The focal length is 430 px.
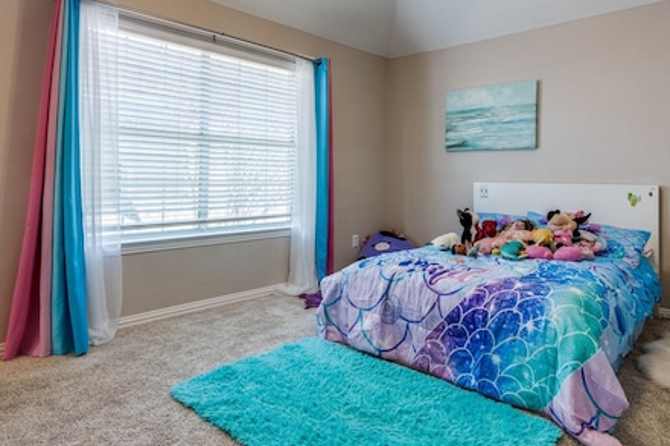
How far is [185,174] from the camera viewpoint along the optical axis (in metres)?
3.13

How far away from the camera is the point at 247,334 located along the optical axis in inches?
108

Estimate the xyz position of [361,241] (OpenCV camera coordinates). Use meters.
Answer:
(0.28, 0.17, 4.32)

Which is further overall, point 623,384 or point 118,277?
point 118,277

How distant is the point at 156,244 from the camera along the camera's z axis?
3.01 metres

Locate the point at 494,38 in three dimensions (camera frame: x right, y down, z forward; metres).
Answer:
(1.44, -1.66, 3.59)

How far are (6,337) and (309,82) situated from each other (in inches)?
103

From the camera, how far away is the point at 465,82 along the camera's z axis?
12.6ft

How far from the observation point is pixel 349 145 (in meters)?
4.09

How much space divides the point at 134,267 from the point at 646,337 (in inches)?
130

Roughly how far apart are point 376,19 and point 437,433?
3.49m

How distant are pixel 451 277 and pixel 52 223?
2.11 meters

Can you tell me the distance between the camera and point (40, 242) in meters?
2.44

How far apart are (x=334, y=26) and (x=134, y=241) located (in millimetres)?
2414

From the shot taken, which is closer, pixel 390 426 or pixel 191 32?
pixel 390 426

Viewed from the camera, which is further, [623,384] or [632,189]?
[632,189]

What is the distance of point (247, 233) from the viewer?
11.4 feet

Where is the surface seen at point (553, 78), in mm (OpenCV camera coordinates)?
(1812, -1198, 3294)

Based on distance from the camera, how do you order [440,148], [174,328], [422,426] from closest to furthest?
[422,426] < [174,328] < [440,148]

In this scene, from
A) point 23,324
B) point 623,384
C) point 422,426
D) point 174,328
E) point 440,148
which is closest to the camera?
point 422,426

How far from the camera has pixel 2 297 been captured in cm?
248

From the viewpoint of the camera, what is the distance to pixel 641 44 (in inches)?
113

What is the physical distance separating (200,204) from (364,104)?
1.93 meters
